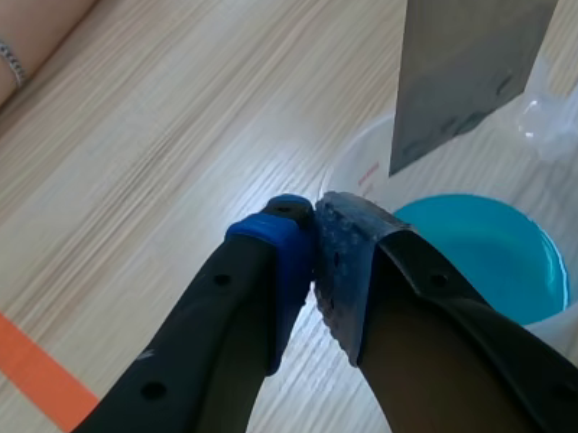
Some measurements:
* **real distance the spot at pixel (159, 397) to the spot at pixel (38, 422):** 9 in.
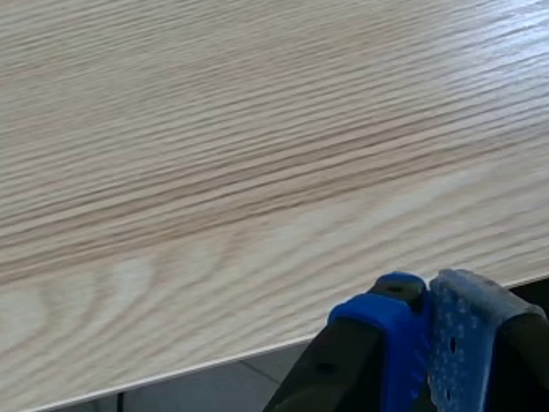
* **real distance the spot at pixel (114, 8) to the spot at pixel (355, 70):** 3 in.
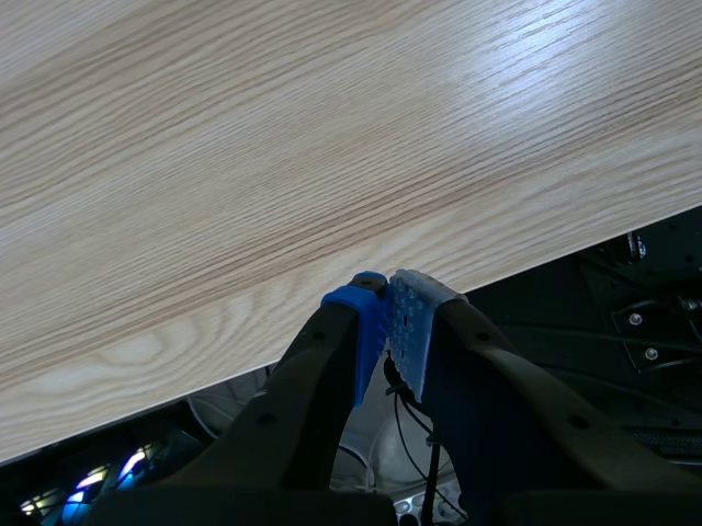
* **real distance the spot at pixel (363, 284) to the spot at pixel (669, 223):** 14 in.
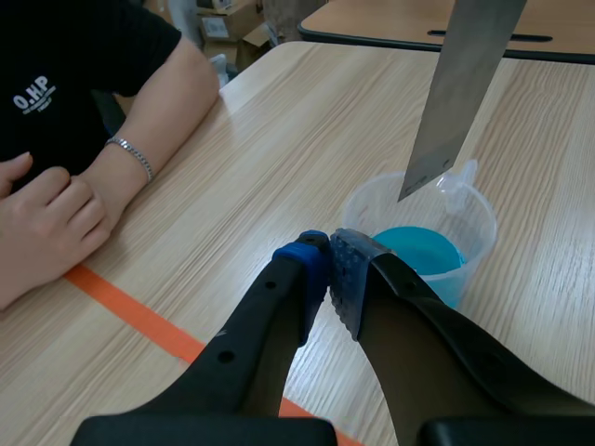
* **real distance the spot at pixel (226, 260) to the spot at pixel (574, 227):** 12 in.
